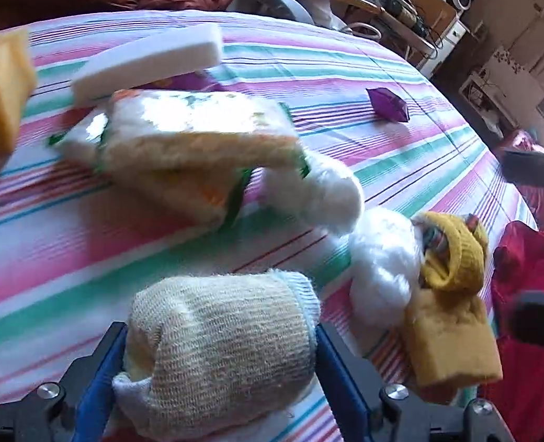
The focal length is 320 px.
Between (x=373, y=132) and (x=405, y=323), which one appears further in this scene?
(x=373, y=132)

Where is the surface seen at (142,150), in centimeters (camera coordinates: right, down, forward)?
(-5.6, -3.2, 13.1)

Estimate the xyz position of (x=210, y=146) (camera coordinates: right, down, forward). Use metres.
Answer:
(-0.028, -0.035, 0.145)

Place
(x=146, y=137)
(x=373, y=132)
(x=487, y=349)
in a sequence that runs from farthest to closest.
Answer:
1. (x=373, y=132)
2. (x=487, y=349)
3. (x=146, y=137)

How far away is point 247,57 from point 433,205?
23.5 centimetres

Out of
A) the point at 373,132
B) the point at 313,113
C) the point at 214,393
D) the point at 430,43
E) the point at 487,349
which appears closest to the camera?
the point at 214,393

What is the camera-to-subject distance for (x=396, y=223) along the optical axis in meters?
0.185

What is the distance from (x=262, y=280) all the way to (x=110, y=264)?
71mm

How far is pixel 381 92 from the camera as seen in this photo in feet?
1.079

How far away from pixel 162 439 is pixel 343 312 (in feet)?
0.388

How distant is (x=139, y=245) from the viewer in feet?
0.470

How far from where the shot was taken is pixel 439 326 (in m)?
0.163

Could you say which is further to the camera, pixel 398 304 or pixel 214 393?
pixel 398 304

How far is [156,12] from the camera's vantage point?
297 mm

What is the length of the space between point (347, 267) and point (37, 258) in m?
0.170

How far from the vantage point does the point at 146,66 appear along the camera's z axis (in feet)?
0.536

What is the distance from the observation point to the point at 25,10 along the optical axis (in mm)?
236

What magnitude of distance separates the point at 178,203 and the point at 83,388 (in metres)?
0.106

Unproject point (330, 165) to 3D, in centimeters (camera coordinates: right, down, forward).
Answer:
(3.4, -3.1, 17.8)

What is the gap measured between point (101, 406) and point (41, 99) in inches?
7.80

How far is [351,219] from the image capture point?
176 millimetres

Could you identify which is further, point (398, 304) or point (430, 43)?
point (430, 43)

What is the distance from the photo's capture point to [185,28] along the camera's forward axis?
18.9 centimetres
